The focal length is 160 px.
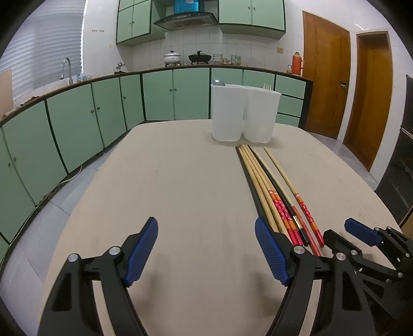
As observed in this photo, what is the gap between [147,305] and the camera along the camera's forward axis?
0.300 feet

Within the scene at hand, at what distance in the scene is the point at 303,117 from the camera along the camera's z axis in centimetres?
152.4

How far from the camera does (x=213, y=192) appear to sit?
0.690 feet

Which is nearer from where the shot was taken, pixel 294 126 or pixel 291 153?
pixel 291 153

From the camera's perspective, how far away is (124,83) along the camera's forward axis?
141.1 centimetres

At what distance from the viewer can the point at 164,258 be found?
13.3 centimetres

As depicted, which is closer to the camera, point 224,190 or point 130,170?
point 224,190

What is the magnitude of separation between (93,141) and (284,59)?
2.524 metres

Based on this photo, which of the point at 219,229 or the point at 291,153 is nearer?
the point at 219,229

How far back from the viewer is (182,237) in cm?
15.4

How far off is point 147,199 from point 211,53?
7.749 feet

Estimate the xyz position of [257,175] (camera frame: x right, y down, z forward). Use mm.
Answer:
(79, -1, 236)

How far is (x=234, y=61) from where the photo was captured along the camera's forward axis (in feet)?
4.765

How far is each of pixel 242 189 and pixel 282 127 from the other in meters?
0.363

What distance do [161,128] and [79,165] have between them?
121.6 centimetres

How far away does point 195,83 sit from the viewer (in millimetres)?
1622

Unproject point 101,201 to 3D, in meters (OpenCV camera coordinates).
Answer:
(-0.150, 0.036, 0.187)
